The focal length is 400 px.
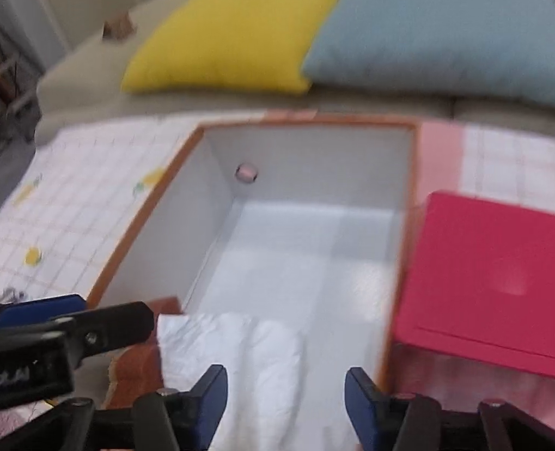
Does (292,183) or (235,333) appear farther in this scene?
(292,183)

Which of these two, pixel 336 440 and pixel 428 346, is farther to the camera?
pixel 336 440

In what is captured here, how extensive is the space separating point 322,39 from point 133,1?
2.618 metres

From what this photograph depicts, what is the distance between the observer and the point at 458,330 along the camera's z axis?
19.2 cm

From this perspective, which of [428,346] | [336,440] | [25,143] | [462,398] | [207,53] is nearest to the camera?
[428,346]

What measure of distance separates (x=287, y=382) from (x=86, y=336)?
199 mm

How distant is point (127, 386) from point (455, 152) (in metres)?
0.418

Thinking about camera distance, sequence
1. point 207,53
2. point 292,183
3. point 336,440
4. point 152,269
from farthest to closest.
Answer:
point 207,53 → point 292,183 → point 152,269 → point 336,440

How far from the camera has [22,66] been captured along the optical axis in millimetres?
1913

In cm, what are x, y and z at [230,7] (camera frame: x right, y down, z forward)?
(-8.9, -41.1, 68.4)

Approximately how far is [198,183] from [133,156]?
0.893ft

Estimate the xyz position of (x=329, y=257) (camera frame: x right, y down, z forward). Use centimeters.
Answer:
(4.9, 3.1, 38.6)

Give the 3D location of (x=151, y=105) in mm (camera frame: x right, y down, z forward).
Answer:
(-241, -235, 740)

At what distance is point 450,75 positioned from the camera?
491 mm

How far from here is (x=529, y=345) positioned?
175 mm

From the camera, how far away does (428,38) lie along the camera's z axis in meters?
0.490

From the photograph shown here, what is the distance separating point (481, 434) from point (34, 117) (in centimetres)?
249.5

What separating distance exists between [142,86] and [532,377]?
30.65 inches

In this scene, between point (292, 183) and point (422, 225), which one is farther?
point (292, 183)

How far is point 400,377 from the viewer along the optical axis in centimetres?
23.7

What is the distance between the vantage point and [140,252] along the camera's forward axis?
0.322 meters

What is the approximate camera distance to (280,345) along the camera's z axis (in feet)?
1.038

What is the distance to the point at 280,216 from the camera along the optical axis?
43.7cm
